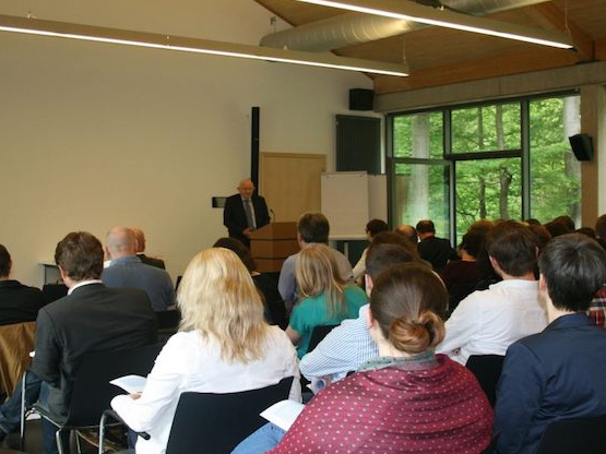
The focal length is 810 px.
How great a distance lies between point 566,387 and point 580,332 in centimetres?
18

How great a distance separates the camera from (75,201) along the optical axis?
1045 cm

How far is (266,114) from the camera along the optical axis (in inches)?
480

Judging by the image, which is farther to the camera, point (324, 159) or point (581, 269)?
point (324, 159)

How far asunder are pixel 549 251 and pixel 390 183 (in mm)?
10203

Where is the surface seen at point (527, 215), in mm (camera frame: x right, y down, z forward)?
(3182, -163, 11531)

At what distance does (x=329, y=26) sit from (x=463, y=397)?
29.2ft

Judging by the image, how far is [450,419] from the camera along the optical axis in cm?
186

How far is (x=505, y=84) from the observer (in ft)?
37.2

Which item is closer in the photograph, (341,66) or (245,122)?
(341,66)

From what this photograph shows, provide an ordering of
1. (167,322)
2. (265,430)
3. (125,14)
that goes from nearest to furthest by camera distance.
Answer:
1. (265,430)
2. (167,322)
3. (125,14)

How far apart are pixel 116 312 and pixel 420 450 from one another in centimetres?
210

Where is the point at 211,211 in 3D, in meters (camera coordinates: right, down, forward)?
(-1.33, -0.23, 11.72)

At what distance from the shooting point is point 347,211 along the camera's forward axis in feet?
40.3

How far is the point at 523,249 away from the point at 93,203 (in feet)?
26.6

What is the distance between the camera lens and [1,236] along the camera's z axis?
32.4 ft

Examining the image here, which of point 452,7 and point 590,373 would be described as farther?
point 452,7

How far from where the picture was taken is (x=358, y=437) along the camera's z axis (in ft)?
5.75

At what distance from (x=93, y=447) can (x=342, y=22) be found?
6867 mm

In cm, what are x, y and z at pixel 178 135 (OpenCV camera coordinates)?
(-176, -129, 1137)

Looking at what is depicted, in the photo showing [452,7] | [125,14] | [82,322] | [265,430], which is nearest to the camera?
[265,430]

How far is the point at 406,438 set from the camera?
1782 millimetres

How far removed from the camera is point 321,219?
241 inches
